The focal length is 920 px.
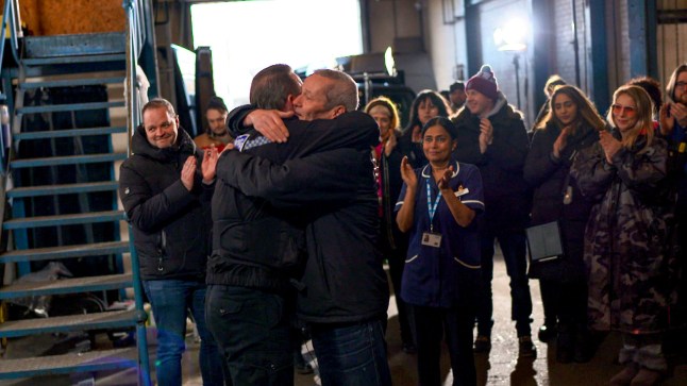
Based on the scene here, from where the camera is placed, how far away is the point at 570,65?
11.9 metres

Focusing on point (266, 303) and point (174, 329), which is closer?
point (266, 303)

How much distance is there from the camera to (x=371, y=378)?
3.64 metres

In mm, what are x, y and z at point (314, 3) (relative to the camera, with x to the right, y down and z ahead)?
(-610, -3948, 19172)

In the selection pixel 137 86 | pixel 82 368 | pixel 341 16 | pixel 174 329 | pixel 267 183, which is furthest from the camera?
pixel 341 16

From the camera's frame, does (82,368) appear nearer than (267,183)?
No

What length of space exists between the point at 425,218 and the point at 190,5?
13.8 meters

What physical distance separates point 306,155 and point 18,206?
19.3 feet

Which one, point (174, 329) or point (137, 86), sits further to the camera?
point (137, 86)

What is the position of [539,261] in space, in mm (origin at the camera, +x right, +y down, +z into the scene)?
(1343, 466, 6293)

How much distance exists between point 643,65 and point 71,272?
6.02 meters

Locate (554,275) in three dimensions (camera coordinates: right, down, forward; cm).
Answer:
(144, 56, 626)

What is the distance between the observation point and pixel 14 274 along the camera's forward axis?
8.89 m

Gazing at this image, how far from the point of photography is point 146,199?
17.2 ft

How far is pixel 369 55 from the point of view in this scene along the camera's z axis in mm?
13234

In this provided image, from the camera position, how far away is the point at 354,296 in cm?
356

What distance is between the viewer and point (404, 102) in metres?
11.3

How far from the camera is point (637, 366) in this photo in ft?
19.3

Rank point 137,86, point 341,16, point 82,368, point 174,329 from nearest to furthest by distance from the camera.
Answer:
1. point 174,329
2. point 82,368
3. point 137,86
4. point 341,16

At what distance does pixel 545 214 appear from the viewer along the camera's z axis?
20.8 ft

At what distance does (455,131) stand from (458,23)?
38.1ft

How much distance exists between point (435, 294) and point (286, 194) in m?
1.87

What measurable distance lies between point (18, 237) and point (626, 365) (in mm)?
5695
